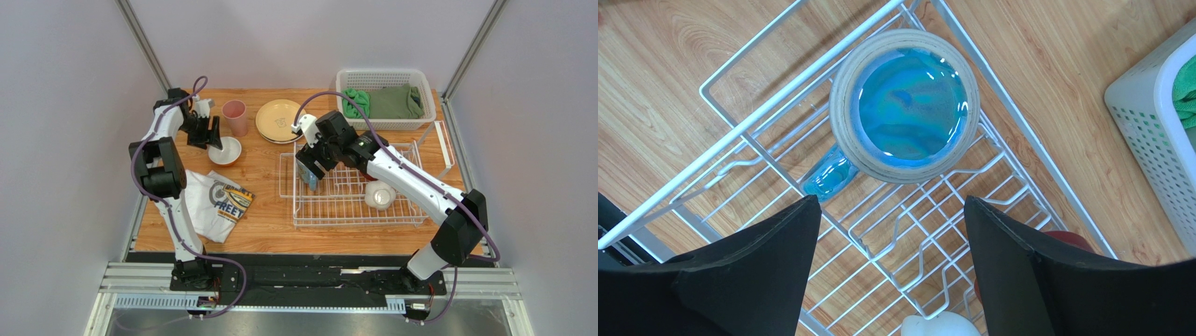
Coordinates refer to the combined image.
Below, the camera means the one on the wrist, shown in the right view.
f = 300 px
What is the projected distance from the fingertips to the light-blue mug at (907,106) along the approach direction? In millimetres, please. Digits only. 47
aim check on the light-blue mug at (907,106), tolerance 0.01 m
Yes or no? No
